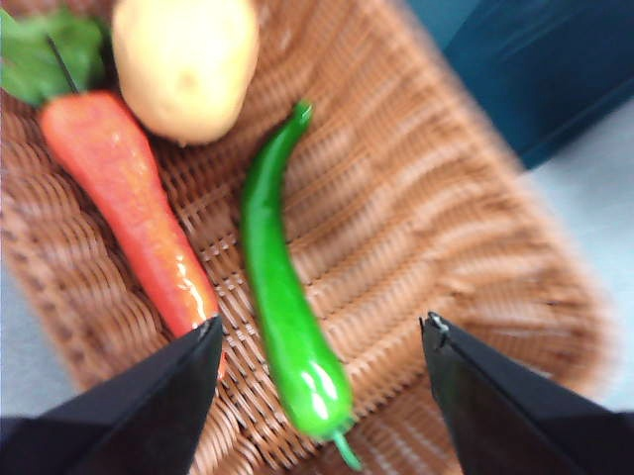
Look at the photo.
With x increasing to the right across the image, is the x-coordinate of the long glossy green pepper at pixel (287, 296) greater than that of the orange carrot-like vegetable at pixel (128, 198)? Return JSON. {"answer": "yes"}
Someone meant to say 'the left one' of the orange carrot-like vegetable at pixel (128, 198) and the long glossy green pepper at pixel (287, 296), as the camera sees them, but said 'the right one' by mistake. Which did they intend, the long glossy green pepper at pixel (287, 296) or the orange carrot-like vegetable at pixel (128, 198)? Return JSON. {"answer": "the orange carrot-like vegetable"}
If you swept your eyes down from the top edge of the picture, which of the round tan fruit at pixel (188, 64) or the long glossy green pepper at pixel (287, 296) would you come to first? Return JSON. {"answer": "the round tan fruit"}
